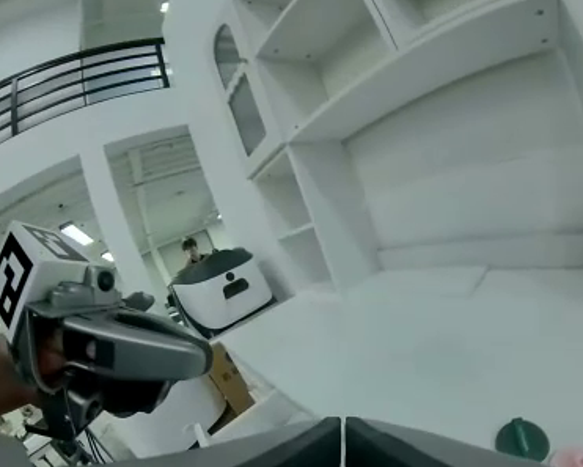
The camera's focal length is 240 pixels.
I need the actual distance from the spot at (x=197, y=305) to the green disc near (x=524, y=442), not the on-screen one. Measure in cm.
It's about 149.6 centimeters.
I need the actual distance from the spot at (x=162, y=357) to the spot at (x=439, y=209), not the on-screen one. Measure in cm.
It's about 72.9 centimeters.
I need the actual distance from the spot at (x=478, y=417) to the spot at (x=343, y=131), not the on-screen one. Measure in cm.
It's about 81.1 centimeters.
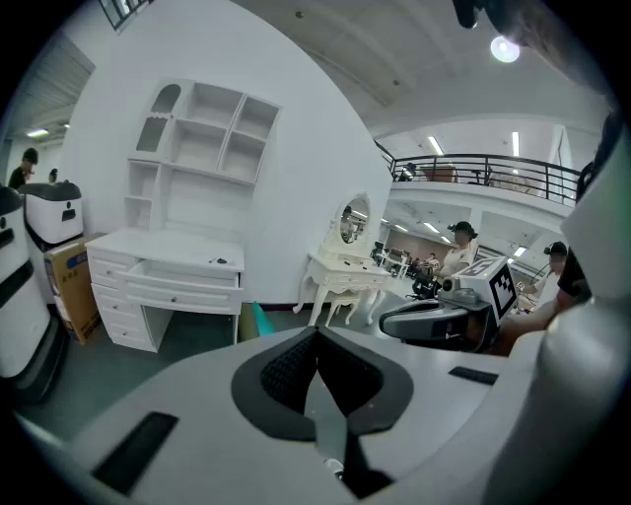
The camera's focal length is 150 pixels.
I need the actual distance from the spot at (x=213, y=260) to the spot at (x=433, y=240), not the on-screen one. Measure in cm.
It's about 623.4 centimeters.
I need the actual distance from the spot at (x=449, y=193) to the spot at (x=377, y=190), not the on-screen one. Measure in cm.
It's about 248.0 centimeters.
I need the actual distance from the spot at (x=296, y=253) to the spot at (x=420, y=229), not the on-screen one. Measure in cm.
It's about 515.2 centimeters.
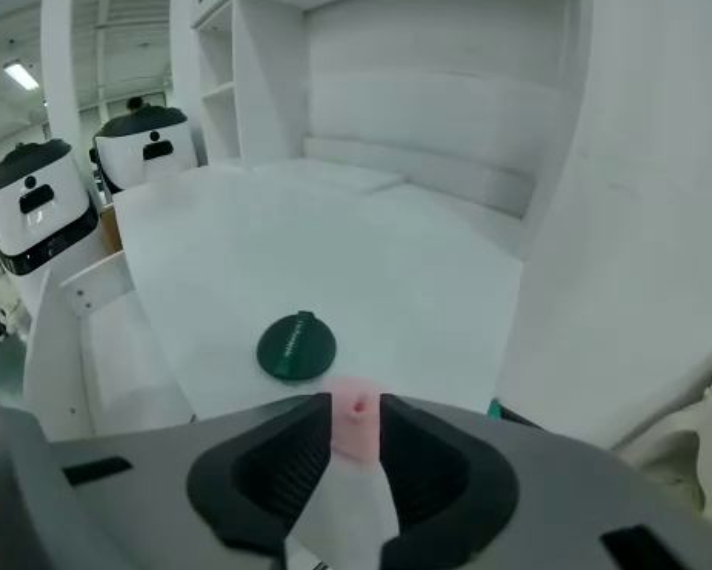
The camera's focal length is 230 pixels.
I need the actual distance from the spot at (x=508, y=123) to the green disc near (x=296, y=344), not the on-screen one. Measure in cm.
It's about 55.3 centimeters.
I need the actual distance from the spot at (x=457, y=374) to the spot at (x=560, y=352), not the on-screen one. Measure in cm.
It's about 62.9 centimeters.
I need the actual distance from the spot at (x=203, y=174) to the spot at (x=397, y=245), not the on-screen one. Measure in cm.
It's about 66.9 centimeters.
